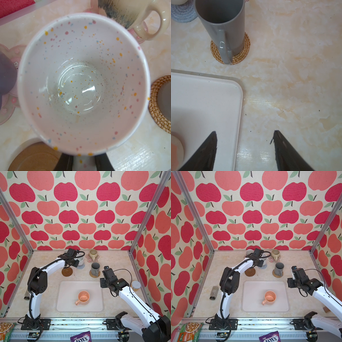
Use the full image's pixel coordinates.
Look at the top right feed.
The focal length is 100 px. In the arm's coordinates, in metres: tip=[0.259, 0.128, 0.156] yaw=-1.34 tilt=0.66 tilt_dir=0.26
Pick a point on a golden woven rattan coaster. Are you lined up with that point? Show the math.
Golden woven rattan coaster: at (241, 55)
Spot straight below the gripper: (245, 115)
Offset right in the image ~ -0.010 m
Offset up in the image ~ 0.144 m
Image right, in the arm's axes = (cos(yaw), sin(yaw)) = (cos(-1.34), sin(-1.34)) = (0.229, -0.973)
Image up, in the arm's axes = (-sin(yaw), cos(yaw)) = (0.973, 0.229)
Move = offset right * image right + offset up * image up = -0.010 * (0.229, -0.973) + 0.144 * (0.973, 0.229) = (0.138, 0.043) m
New position = tip + move = (0.259, 0.128) + (0.138, 0.043) = (0.397, 0.171) m
Length of the move = sqrt(0.138**2 + 0.043**2) = 0.145 m
Lined up (within 0.02 m)? 0.145 >= 0.02, so no
